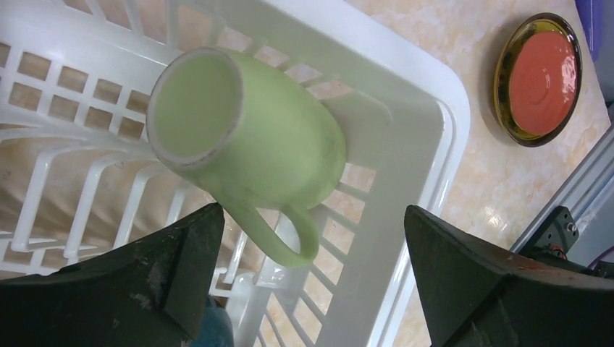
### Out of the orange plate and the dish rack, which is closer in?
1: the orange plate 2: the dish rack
2: the dish rack

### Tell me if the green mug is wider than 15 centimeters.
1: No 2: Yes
1: No

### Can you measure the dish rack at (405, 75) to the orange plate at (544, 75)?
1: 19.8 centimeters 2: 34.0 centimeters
2: 34.0 centimeters

